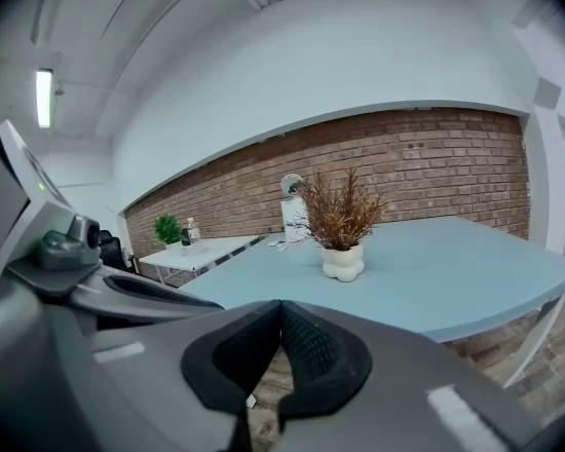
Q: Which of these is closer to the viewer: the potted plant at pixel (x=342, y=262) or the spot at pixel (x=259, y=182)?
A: the potted plant at pixel (x=342, y=262)
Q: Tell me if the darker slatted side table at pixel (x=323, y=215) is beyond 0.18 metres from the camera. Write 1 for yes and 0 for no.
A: No darker slatted side table in view, so I can't say.
